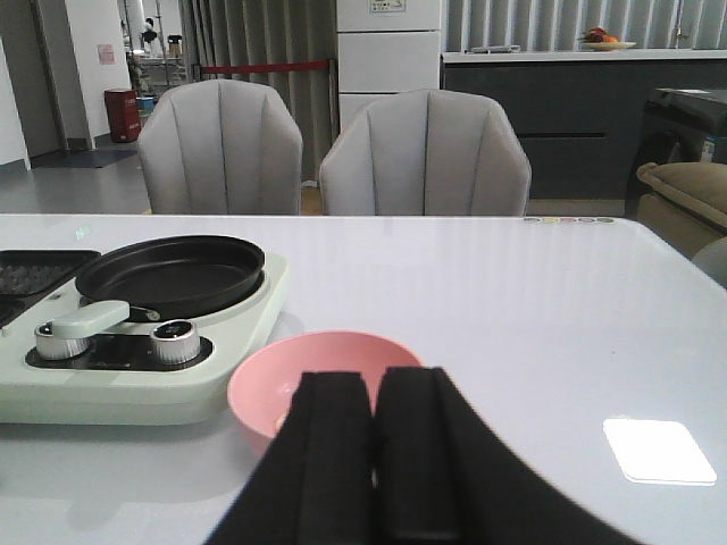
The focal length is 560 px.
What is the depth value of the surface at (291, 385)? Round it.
I'd estimate 0.41 meters.
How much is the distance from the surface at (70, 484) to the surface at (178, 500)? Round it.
It's about 0.08 meters.
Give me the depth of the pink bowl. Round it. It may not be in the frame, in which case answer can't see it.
Around 0.40 meters.
